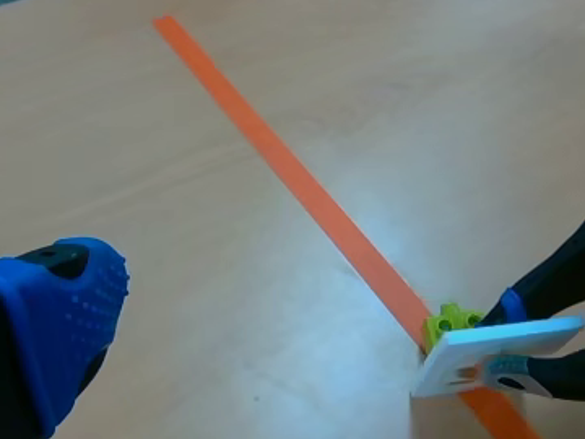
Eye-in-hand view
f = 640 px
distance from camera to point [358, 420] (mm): 322
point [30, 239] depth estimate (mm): 403
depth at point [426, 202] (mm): 408
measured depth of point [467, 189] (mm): 413
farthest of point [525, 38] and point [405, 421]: point [525, 38]
